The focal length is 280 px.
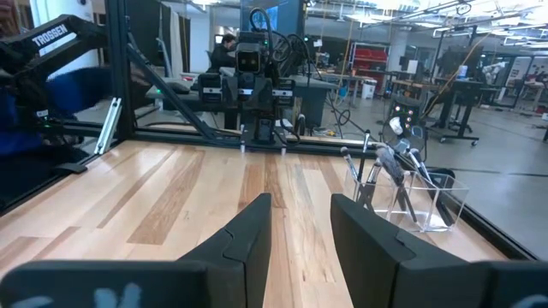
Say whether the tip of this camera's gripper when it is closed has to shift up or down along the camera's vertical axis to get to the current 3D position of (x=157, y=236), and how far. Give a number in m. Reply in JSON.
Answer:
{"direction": "down", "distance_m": 0.091}

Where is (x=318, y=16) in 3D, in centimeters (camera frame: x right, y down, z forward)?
(70.8, -225.5, 450.2)

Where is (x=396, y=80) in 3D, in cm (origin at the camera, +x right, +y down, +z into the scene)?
(198.6, -121.6, 452.4)

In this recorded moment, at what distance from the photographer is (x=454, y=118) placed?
4308mm

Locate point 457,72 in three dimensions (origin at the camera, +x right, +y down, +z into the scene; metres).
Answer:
(2.691, -1.218, 4.047)

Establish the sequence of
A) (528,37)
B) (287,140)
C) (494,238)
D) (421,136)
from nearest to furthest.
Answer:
(494,238)
(287,140)
(421,136)
(528,37)

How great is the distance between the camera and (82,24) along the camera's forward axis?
2.208ft

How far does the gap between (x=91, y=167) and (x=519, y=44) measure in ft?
19.301

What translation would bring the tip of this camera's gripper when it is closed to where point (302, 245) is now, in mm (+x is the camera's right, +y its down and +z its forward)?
(28, 107, 273)

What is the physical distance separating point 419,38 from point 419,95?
0.899 meters

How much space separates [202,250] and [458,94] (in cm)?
506.3

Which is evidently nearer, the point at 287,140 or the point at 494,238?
the point at 494,238

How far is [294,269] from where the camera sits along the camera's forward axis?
0.340 m

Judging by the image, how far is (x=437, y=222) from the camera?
47.5cm

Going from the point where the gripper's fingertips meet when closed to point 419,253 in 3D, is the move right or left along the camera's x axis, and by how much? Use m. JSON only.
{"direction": "right", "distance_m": 0.021}

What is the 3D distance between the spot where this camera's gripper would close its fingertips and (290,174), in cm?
50.4

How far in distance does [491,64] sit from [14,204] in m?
5.808

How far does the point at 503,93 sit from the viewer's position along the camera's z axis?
14.842 ft

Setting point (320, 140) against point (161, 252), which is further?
point (320, 140)

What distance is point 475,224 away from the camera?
465 mm

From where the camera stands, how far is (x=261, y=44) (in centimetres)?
54.9

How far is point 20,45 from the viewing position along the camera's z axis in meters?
0.626

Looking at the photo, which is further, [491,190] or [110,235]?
[491,190]

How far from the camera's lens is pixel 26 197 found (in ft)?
1.406

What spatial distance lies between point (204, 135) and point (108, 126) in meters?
0.222

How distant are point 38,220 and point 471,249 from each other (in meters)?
0.622

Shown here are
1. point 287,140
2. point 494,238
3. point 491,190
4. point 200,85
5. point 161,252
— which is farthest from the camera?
point 491,190
